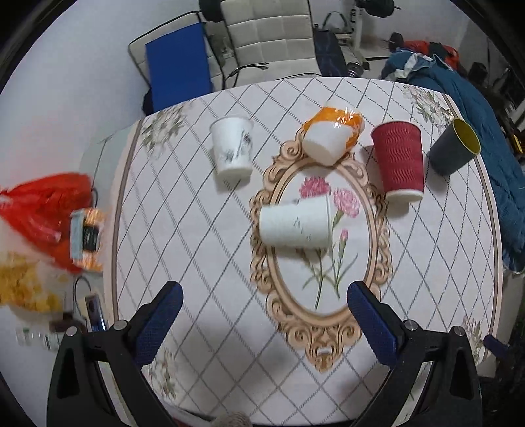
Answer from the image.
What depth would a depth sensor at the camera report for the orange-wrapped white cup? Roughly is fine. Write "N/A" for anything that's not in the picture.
0.24 m
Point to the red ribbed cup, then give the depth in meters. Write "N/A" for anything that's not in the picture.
(398, 162), 0.22 m
